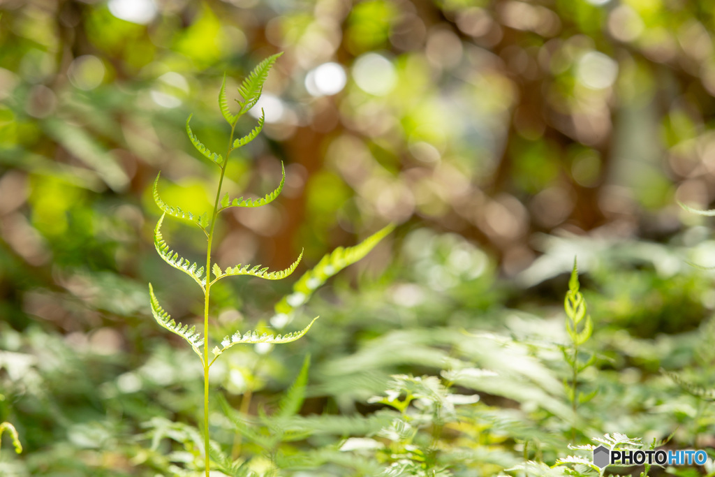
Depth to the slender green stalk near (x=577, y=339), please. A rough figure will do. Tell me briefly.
Roughly 0.74 m.

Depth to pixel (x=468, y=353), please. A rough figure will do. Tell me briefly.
Roughly 0.97 m.

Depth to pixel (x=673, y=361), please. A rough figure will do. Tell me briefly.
Roughly 1.08 m.

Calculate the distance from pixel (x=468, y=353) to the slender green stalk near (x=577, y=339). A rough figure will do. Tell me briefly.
roughly 0.26 m

